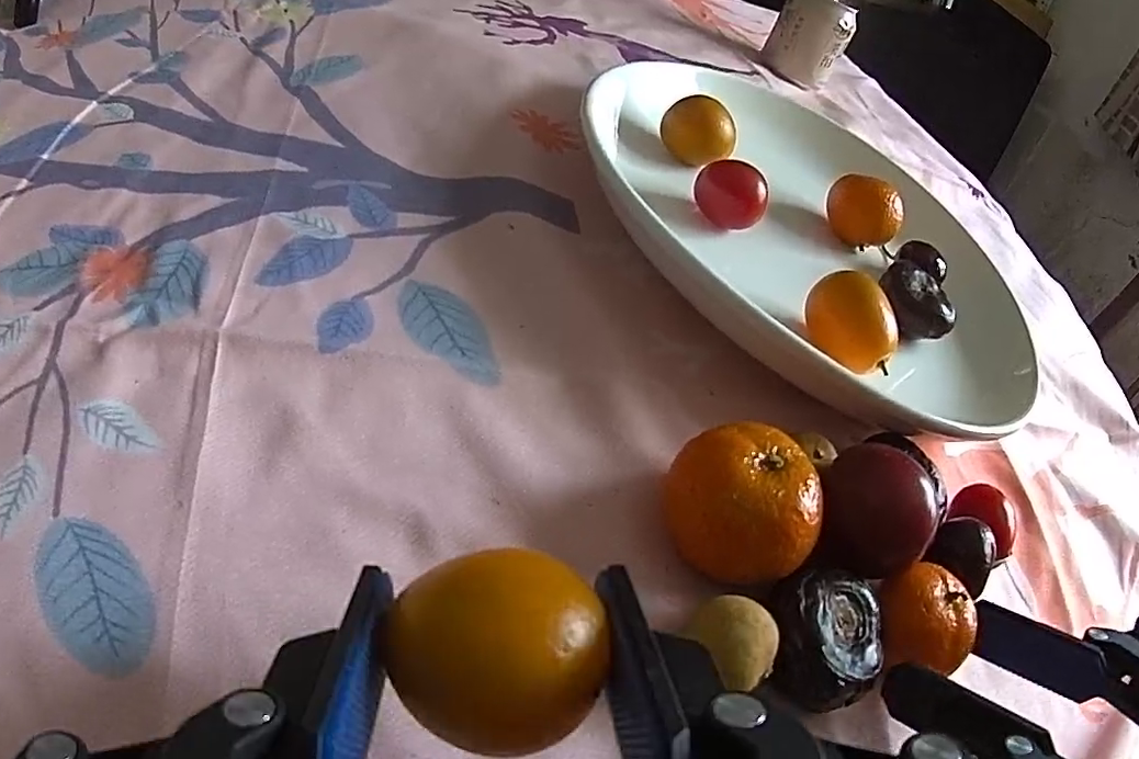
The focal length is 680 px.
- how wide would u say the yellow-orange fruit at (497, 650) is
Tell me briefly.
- 0.03 m or so.
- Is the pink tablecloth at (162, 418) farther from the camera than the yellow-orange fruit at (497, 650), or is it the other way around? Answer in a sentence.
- The pink tablecloth sits farther back.
